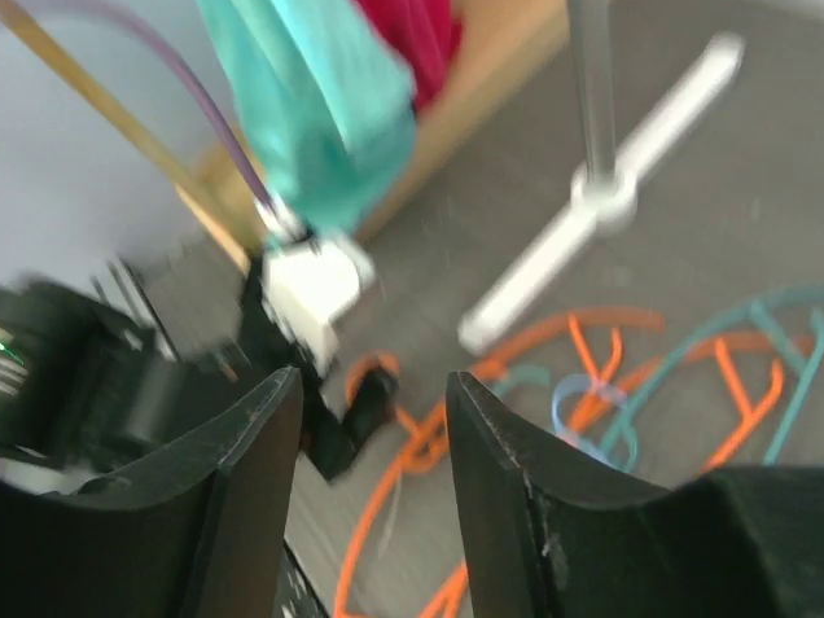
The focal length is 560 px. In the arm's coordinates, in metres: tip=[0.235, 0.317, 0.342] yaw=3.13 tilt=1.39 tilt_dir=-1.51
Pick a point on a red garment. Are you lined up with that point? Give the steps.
Red garment: at (413, 21)
Going straight down, the gripper lands at: (534, 534)
Gap right in the picture ≈ -0.029 m
Gap up in the picture ≈ 0.412 m
Picture right, in the arm's axes = (cos(yaw), sin(yaw)) = (cos(3.13), sin(3.13)) = (-1.000, 0.012)
Picture up, in the arm's axes = (-sin(yaw), cos(yaw)) = (-0.012, -1.000)
Move = gap right * picture right + gap up * picture up = -0.029 * (-1.000, 0.012) + 0.412 * (-0.012, -1.000) = (0.024, -0.412) m
Goal = tip + move = (0.235, 0.317) + (0.024, -0.412) = (0.259, -0.095) m
Distance to move = sqrt(0.024^2 + (-0.412)^2) = 0.413 m
Lined up (within 0.02 m)? 0.413 >= 0.02, so no
